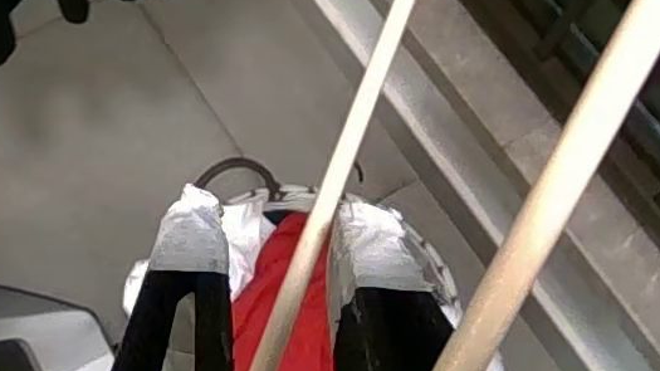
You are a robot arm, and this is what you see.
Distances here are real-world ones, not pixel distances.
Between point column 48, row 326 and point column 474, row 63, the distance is 0.73m.
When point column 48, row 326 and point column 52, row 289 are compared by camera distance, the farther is point column 52, row 289.
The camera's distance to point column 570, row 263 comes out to 1.25m.
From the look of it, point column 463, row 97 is 1.27m from the camera.
